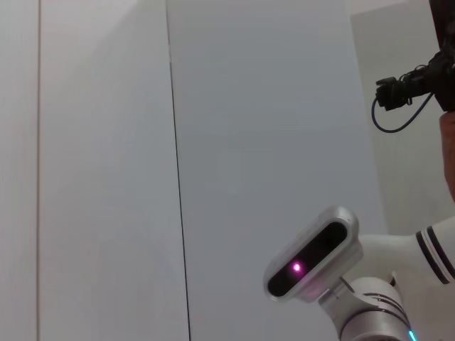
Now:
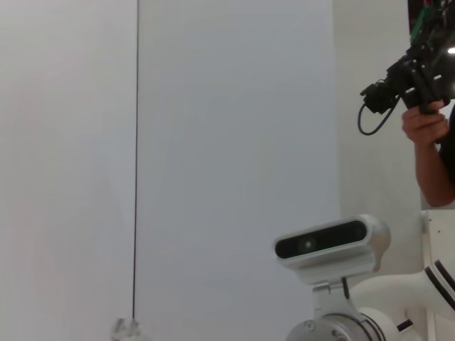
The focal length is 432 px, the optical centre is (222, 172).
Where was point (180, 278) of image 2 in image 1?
[235, 322]
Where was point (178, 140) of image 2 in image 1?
[220, 185]
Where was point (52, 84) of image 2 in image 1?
[101, 148]
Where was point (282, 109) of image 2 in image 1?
[318, 144]
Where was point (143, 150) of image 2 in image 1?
[188, 198]
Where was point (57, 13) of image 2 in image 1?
[100, 85]
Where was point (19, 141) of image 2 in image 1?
[75, 203]
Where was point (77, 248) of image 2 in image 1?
[134, 299]
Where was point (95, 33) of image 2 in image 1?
[135, 97]
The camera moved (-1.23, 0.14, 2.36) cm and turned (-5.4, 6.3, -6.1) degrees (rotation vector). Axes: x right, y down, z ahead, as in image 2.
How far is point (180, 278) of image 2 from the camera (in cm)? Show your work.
Same point in image 1: (235, 322)
Lens distortion: small
Without the rotation = (235, 322) rotated by (5.4, -6.3, 6.1) degrees = (174, 276)
Parallax in x = 174 - 180 = -6 px, too small to triangulate
Depth ~ 79.0 cm
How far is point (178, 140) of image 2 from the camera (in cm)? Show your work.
Same point in image 1: (220, 185)
Lens distortion: small
Without the rotation = (220, 185) rotated by (5.4, -6.3, 6.1) degrees = (173, 141)
Parallax in x = 173 - 178 = -5 px, too small to triangulate
Depth ~ 82.6 cm
